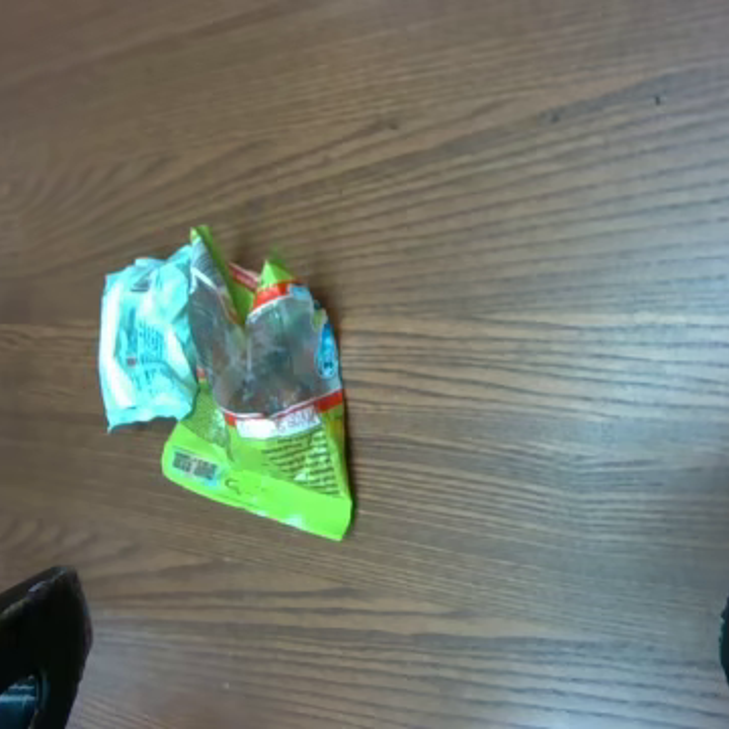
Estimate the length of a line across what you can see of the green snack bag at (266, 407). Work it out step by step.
Actual span ≈ 15.6 cm
Opposite edges: (253, 512), (285, 269)
Span in the image = √((285 − 253)² + (512 − 269)²) = 245 px
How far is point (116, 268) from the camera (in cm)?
50.2
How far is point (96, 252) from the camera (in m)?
0.51
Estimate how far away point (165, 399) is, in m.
0.43
